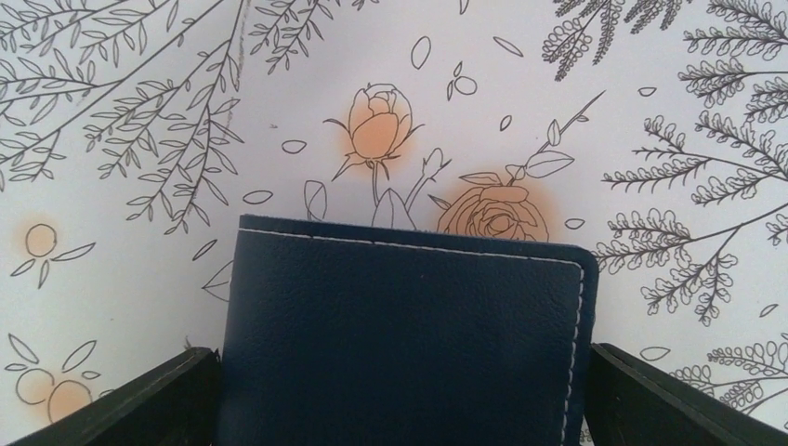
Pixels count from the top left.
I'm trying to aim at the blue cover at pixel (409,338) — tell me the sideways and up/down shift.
0.1cm right, then 1.6cm up

